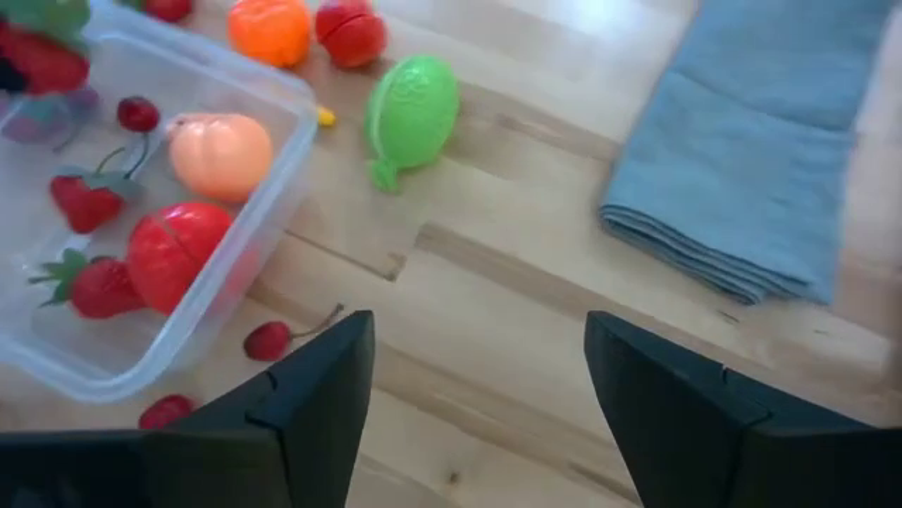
If this photo were turned upside down, would the strawberry at (95,287) show up to the left or right of the orange fruit at (268,21)? -> right
Seen from the camera, in which direction would pushing the lime-green fruit at (415,100) sideways first bring it nearer to the orange fruit at (268,21): left or right? -> left
To wedge a folded napkin into the gap between the lime-green fruit at (415,100) and the strawberry at (95,287), which side of the strawberry at (95,287) should it go against, from the camera's view: right or left? -> right
